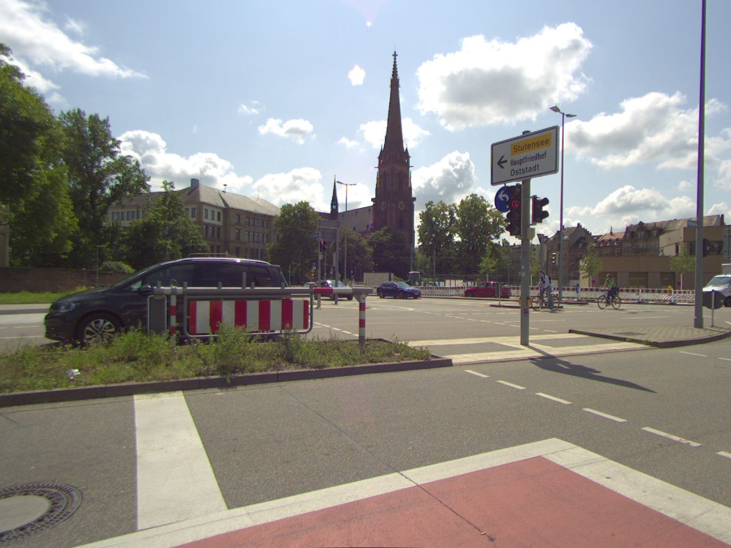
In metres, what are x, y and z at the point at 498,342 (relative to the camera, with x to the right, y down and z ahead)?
(2.87, 1.42, 9.65)

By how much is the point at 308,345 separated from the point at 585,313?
1438cm

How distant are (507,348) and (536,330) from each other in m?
3.43

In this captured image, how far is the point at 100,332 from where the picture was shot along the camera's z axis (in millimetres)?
7802

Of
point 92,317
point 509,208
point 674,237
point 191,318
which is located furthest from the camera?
point 674,237

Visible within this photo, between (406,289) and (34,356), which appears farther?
(406,289)

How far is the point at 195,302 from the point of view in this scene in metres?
7.23

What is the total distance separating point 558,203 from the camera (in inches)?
1179

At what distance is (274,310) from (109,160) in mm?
65229

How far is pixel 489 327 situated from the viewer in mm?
12441

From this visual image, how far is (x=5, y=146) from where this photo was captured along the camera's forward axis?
18.9 metres

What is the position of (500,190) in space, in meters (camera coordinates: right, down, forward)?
(3.14, -1.86, 10.39)

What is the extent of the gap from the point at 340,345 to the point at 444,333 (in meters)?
3.75

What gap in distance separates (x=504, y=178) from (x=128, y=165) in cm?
6175

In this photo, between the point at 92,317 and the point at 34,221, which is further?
the point at 34,221

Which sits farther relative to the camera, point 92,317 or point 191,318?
point 92,317

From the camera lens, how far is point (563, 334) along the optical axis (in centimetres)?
1101

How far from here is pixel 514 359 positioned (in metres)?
7.93

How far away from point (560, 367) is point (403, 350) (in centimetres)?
259

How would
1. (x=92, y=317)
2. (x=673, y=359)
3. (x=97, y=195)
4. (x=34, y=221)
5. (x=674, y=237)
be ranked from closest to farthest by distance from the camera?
(x=92, y=317) < (x=673, y=359) < (x=34, y=221) < (x=674, y=237) < (x=97, y=195)

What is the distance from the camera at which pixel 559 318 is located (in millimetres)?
15490

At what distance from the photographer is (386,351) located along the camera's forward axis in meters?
7.60

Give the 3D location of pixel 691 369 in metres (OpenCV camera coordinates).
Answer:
(5.45, 1.53, 7.44)
